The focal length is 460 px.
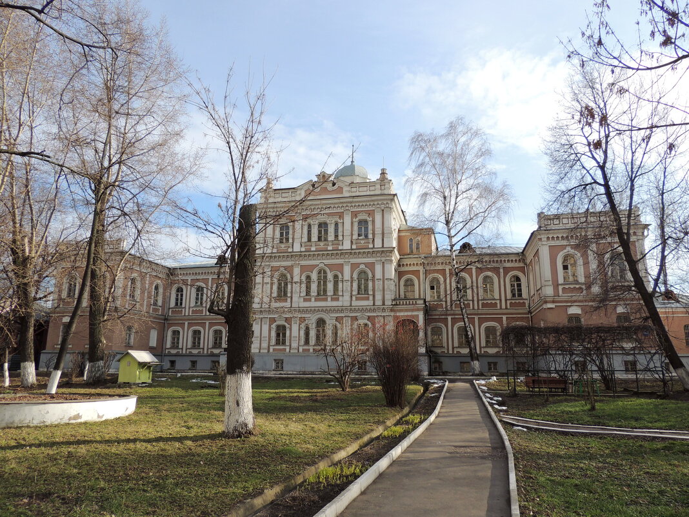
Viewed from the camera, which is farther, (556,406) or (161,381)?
(161,381)

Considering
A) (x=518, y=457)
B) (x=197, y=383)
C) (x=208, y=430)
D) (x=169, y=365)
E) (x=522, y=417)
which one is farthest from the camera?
(x=169, y=365)

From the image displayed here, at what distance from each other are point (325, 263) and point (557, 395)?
1925 cm

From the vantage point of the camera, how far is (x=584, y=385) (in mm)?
17438

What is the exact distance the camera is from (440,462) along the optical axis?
657 centimetres

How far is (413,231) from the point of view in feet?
119

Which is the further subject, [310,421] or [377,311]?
[377,311]

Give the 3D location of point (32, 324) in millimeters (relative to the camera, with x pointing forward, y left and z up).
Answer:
(15734, 10720, -2262)

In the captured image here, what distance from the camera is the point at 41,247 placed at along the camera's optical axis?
46.1 feet

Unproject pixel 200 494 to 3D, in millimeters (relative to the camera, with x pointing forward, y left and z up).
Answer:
(4852, 1528, -2495)

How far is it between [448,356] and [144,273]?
23042 mm

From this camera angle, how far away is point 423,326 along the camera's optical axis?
29.3 meters

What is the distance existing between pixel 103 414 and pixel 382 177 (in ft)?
86.8

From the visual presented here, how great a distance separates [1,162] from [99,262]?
624cm

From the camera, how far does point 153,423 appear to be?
918 cm

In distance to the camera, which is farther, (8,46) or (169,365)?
(169,365)

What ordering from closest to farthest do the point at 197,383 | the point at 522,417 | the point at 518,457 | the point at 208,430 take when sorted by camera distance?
1. the point at 518,457
2. the point at 208,430
3. the point at 522,417
4. the point at 197,383

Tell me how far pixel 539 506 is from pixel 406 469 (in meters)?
1.84

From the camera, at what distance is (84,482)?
5.11 metres

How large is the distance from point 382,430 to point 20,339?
1334cm

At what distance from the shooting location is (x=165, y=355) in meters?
37.8

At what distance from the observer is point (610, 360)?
660 inches

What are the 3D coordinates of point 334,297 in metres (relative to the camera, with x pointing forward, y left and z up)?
(31.73, 0.69, -2.68)
